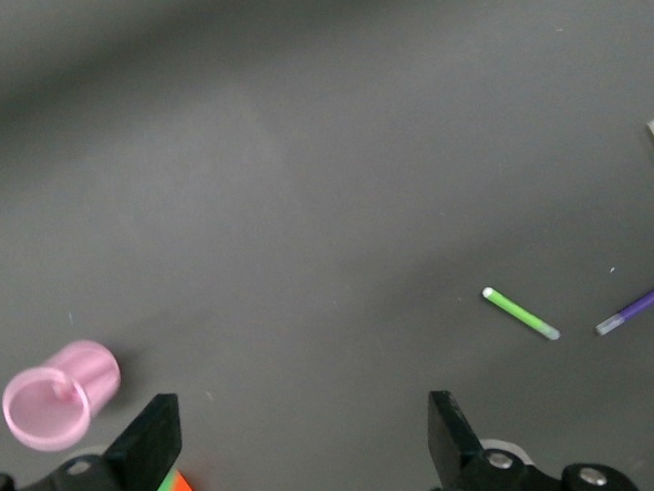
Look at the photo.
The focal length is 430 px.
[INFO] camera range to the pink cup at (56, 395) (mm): 526
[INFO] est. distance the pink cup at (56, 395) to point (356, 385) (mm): 386
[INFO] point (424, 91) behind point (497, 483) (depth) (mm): 466
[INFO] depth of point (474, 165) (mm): 577
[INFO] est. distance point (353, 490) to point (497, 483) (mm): 617
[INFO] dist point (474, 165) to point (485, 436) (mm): 399
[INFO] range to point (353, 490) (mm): 626
